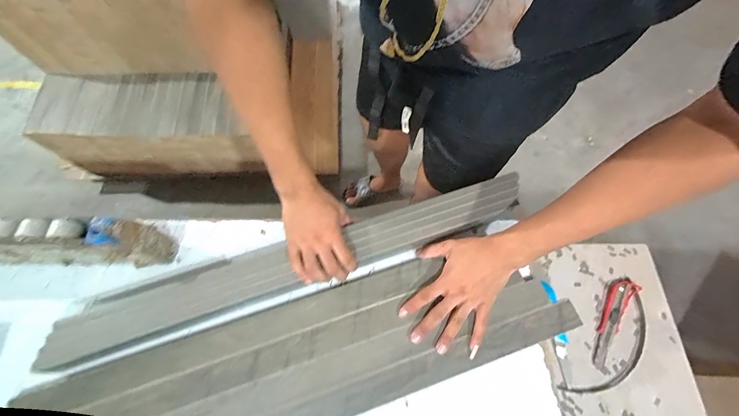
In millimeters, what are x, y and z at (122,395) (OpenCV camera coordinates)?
(-355, 270, 458)

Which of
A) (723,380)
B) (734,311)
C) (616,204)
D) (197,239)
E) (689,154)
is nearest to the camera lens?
(689,154)

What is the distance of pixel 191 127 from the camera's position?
1.134m

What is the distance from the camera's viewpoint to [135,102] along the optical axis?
3.780 feet

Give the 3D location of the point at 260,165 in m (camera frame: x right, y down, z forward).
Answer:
(-0.476, -0.184, 1.391)

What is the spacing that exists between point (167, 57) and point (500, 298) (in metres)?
1.384

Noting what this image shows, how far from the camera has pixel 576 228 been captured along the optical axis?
1.308ft

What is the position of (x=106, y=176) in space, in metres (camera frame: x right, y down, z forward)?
(-1.153, -0.138, 1.393)

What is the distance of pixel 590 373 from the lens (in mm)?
616

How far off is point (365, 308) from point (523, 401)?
0.289 metres

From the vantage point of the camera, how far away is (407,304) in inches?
19.81

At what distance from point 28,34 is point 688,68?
8.392 feet

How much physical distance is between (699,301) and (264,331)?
5.806 ft

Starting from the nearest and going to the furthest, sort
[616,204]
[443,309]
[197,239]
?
[616,204], [443,309], [197,239]

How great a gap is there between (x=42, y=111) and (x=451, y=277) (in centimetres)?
146.2

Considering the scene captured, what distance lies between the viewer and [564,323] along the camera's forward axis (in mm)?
510

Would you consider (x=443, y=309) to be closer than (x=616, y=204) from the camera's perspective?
No

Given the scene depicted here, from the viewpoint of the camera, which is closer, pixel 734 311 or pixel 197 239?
pixel 197 239

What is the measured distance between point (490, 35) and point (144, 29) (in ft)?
4.209

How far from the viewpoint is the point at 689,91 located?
59.35 inches

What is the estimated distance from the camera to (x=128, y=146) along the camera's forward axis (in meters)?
1.167

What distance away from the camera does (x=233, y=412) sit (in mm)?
450

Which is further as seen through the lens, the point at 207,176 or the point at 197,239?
the point at 207,176
